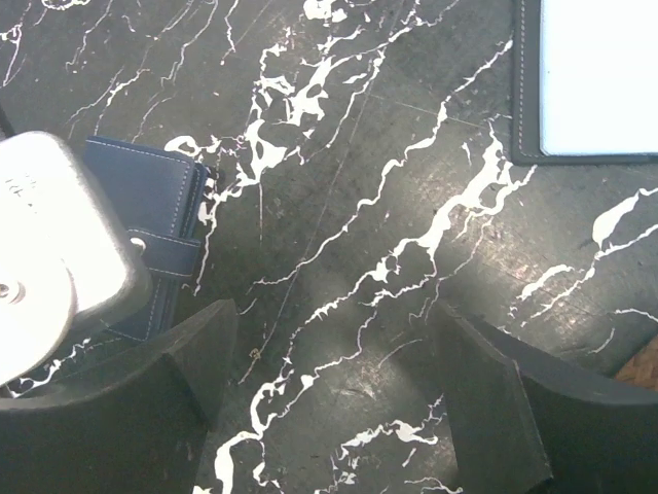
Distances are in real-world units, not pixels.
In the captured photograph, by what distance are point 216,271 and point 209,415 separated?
137 millimetres

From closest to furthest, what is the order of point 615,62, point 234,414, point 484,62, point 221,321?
point 221,321
point 615,62
point 484,62
point 234,414

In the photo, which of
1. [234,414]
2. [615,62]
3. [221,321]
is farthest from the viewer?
[234,414]

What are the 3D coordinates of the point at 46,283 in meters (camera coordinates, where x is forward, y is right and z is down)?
(0.083, -0.052, 0.007)

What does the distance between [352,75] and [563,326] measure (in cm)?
16.2

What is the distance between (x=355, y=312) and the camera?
229 mm

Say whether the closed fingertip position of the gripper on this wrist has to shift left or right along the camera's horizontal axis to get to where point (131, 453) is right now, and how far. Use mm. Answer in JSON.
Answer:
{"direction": "left", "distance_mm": 29}

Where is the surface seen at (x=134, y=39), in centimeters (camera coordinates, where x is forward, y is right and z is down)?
(26.9, -11.7, -12.4)

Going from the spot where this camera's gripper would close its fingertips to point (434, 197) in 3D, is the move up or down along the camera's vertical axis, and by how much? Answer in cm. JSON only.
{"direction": "up", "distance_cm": 4.4}

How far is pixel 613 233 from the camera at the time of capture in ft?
0.652

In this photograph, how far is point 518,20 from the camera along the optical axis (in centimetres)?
20.9

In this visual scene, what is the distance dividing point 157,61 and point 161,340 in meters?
0.214

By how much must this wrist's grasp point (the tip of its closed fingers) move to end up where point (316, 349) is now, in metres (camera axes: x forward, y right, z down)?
(0.084, -0.002, 0.034)

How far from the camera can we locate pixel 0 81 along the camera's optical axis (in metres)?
0.295

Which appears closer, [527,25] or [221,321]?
[221,321]

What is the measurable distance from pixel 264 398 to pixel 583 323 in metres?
0.164

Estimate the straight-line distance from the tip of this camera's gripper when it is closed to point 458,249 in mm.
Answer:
97

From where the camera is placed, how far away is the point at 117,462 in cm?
7.1

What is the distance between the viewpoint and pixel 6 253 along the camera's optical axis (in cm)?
8.2

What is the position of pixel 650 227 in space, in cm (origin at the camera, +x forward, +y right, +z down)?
(19.5, 14.4, -0.9)

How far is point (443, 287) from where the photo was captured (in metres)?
0.218

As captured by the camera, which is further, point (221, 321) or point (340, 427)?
point (340, 427)

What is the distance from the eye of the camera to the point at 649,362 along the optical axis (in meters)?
0.176

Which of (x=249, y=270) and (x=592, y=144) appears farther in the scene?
(x=249, y=270)

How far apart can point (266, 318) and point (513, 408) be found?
174 millimetres

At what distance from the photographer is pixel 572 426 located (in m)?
0.061

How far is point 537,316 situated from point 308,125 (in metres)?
0.149
